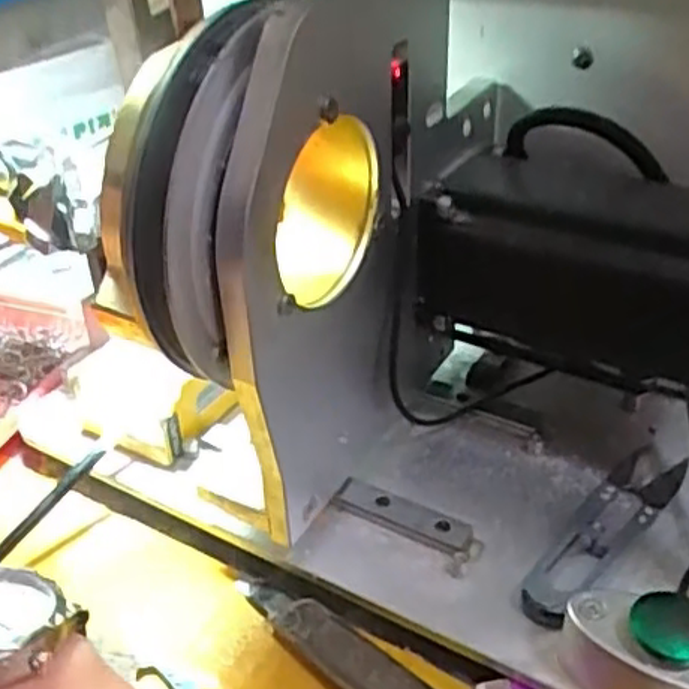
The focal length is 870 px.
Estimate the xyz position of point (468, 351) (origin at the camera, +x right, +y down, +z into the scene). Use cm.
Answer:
(5.7, 0.3, 41.0)

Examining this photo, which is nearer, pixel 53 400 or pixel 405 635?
pixel 405 635

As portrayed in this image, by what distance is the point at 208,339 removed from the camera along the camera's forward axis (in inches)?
10.16

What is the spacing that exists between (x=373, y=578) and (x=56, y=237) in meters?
0.186

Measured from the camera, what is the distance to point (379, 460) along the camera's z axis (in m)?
0.353

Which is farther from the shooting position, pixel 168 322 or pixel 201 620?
pixel 201 620

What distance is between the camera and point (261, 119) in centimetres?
21.1

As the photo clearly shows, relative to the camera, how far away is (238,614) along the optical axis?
0.321 m

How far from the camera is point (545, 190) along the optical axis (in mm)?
329

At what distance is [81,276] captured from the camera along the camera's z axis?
21.93 inches

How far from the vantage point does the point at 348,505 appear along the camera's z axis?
0.337 meters

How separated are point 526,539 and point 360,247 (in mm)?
124

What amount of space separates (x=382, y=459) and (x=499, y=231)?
10.2 cm

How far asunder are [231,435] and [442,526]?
4.05 inches

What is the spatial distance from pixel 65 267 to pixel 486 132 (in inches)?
12.29

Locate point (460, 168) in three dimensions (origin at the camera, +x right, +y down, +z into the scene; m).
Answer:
(0.046, -0.070, 0.348)

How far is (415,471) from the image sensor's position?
357 mm

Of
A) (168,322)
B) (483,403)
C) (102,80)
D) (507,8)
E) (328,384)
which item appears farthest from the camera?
(102,80)

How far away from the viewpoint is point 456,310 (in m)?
0.355

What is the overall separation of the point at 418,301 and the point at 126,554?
0.157m

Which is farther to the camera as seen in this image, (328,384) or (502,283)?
(502,283)

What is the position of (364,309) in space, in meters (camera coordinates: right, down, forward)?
(0.007, -0.012, 0.302)

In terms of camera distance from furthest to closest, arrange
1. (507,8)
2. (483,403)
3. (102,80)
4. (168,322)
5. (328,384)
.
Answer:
(102,80) → (483,403) → (507,8) → (328,384) → (168,322)
